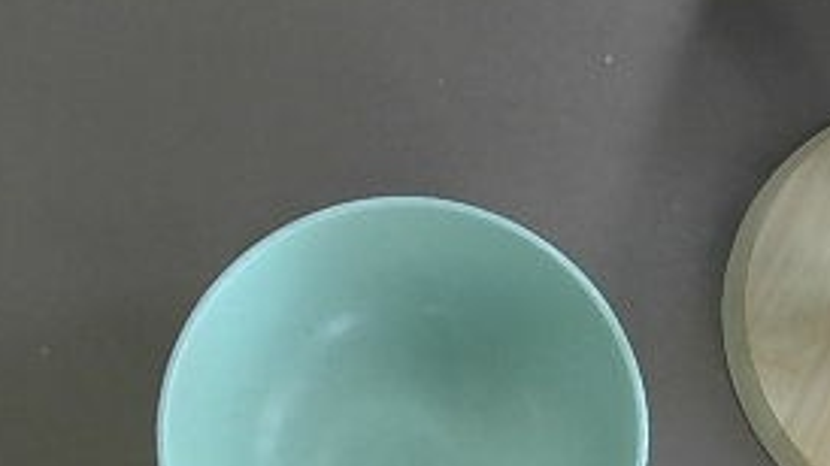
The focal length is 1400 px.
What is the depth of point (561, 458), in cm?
41.1
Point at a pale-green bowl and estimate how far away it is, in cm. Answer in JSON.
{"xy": [407, 440], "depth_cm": 42.9}
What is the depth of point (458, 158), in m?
0.457
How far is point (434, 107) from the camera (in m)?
0.460
